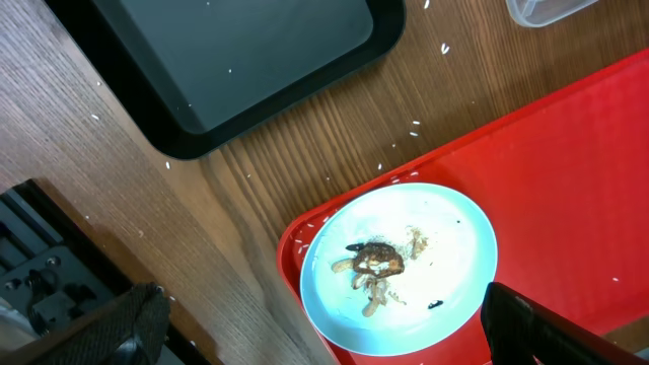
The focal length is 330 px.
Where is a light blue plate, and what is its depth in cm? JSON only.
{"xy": [402, 330], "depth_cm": 33.7}
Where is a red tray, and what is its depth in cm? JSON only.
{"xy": [549, 166], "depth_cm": 30.5}
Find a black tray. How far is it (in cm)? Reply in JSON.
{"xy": [186, 128], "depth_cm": 25.2}
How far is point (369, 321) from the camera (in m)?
0.331
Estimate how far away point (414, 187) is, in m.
0.281
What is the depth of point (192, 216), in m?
0.280
